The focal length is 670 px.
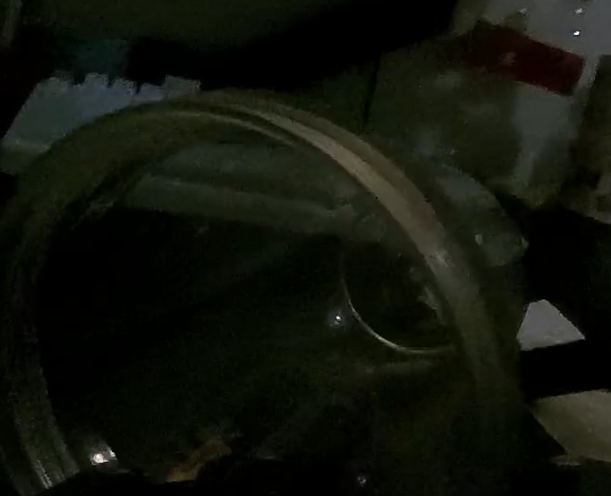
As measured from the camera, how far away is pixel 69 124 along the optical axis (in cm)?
33.0

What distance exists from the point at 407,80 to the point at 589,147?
0.624 ft

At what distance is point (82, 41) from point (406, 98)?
332mm

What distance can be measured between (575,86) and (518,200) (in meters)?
0.154

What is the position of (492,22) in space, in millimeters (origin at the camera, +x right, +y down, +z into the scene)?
(182, -229, 628)

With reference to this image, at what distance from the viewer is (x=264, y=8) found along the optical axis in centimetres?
57.1

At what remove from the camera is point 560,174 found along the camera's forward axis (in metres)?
0.609

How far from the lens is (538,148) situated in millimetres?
714

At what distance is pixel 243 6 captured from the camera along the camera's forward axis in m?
0.566

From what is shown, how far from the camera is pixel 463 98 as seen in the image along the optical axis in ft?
2.190

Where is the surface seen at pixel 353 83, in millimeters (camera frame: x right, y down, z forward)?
(43, -156, 620)

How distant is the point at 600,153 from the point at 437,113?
17.6 cm

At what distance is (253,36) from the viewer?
579 mm

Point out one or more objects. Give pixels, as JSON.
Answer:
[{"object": "glass jar", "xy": [245, 297]}]

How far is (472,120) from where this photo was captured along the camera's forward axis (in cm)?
67.9
